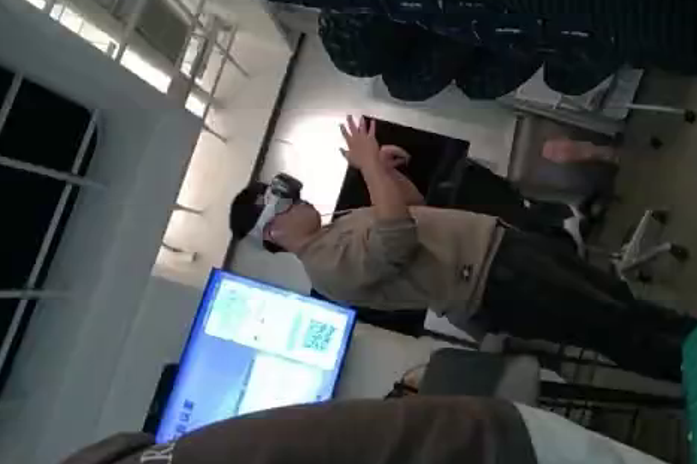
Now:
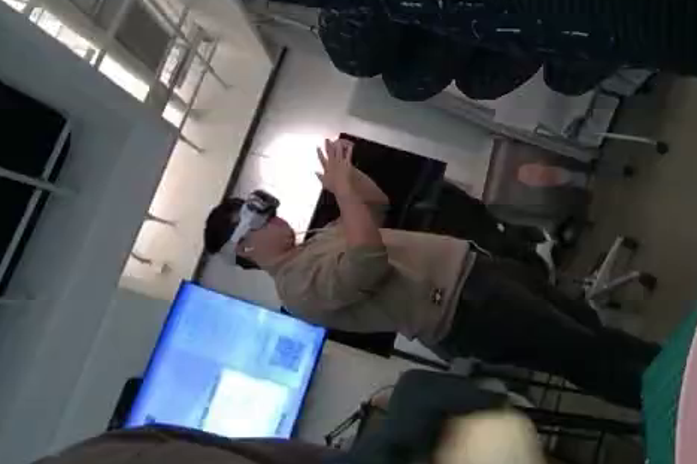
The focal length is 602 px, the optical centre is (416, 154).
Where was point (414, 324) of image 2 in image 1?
[444, 300]
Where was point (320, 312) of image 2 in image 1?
[351, 289]
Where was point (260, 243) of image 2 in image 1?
[286, 226]
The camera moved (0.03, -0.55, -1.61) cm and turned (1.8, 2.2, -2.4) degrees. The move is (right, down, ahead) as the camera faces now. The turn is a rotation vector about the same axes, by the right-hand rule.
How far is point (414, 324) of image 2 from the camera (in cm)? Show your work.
Same point in image 1: (444, 300)
Lens distortion: small
Without the rotation = (444, 300) rotated by (-1.8, -2.2, 2.4) degrees = (414, 321)
Disparity in y = 321 - 324 = -3 px, too small to triangulate
Estimated depth ≈ 146.5 cm
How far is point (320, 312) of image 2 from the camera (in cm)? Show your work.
Same point in image 1: (351, 289)
Lens distortion: small
Without the rotation = (351, 289) rotated by (-1.8, -2.2, 2.4) degrees = (321, 306)
Disparity in y = 306 - 312 = -6 px, too small to triangulate
Estimated depth ≈ 149.0 cm
